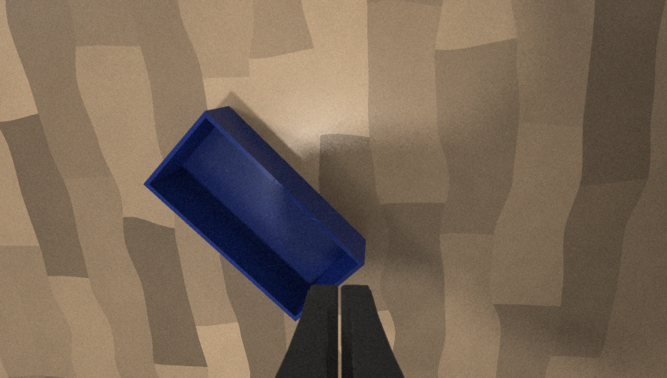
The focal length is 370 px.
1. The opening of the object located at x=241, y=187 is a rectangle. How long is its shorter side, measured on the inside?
Roughly 1.3 inches
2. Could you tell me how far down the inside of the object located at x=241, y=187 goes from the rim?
Roughly 0.8 inches
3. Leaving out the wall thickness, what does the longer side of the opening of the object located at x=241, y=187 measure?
Roughly 2.8 inches
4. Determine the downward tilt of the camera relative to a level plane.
Roughly 72°
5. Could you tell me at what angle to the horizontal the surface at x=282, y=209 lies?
Roughly 0°
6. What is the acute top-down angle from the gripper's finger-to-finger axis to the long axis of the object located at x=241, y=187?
Roughly 45°
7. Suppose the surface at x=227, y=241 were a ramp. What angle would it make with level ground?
Roughly 90°
